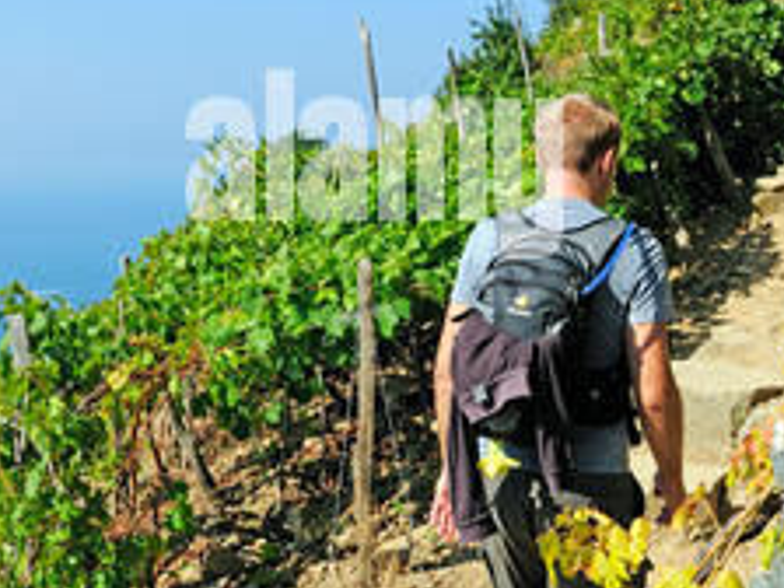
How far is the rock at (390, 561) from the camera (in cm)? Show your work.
Edges: (404, 538), (375, 586)
True span ≈ 26.6 cm
Span in the image = √((404 − 375)² + (586 − 538)²) = 56 px
Focal length ≈ 1130 px
Depth = focal length × true span / span in the image = 1130 × 26.6 / 56 = 536.8 cm
